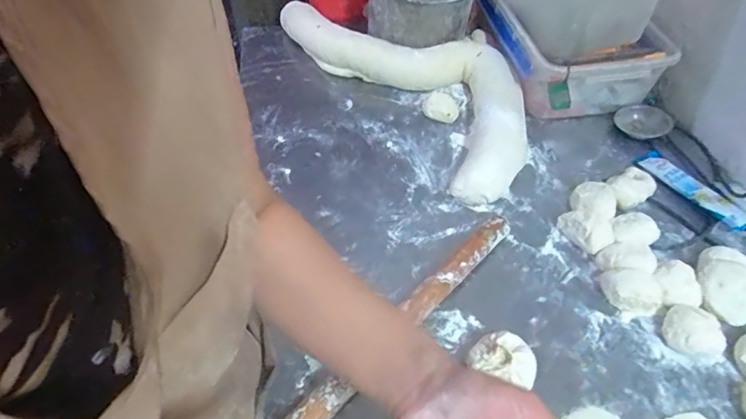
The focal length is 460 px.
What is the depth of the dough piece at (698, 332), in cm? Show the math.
Edge pixels: (660, 332), (723, 332)
True size ≈ 7.4 cm
Apparent size = 723 − 660 = 63 px
Distance from the camera = focal length × true size / apparent size = 460 × 7.4 / 63 = 54.0 cm
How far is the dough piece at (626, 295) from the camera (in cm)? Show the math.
Edge pixels: (601, 290), (662, 290)
True size ≈ 7.8 cm
Apparent size = 662 − 601 = 61 px
Distance from the camera = focal length × true size / apparent size = 460 × 7.8 / 61 = 58.8 cm
